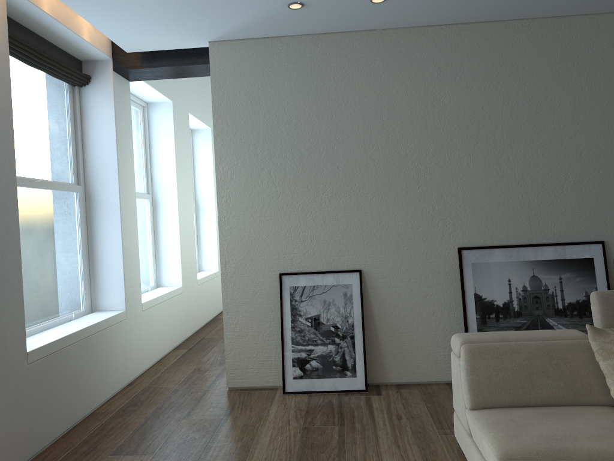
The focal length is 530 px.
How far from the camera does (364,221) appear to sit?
4.50 metres

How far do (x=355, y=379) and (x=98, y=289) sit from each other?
250 cm

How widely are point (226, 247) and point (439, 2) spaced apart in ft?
8.44

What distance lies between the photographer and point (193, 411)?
4.10 meters

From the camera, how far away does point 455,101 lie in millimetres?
4436

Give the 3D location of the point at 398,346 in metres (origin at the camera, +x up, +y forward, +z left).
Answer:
(-0.98, 4.51, -0.78)

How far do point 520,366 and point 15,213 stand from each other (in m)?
3.13

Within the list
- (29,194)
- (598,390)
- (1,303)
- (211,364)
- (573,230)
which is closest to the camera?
(598,390)

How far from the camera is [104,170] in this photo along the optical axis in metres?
4.93

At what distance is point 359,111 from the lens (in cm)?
449

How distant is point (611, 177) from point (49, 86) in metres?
4.75

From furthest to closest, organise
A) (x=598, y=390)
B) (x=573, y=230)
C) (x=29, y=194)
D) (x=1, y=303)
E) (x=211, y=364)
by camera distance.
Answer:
1. (x=211, y=364)
2. (x=573, y=230)
3. (x=29, y=194)
4. (x=1, y=303)
5. (x=598, y=390)

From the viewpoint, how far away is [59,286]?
4427 millimetres

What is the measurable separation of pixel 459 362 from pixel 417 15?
2713mm

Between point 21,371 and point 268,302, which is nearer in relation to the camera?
point 21,371

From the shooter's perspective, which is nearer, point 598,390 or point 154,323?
point 598,390

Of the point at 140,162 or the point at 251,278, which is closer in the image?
the point at 251,278

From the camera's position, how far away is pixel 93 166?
4.94 metres

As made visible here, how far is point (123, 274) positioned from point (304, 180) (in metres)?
1.92

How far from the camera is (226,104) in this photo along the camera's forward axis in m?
4.56

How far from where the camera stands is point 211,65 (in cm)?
456

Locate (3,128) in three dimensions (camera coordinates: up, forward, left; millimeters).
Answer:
(622, 3256, 1856)

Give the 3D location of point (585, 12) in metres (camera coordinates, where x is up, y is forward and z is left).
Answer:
(1.77, 4.32, -2.26)
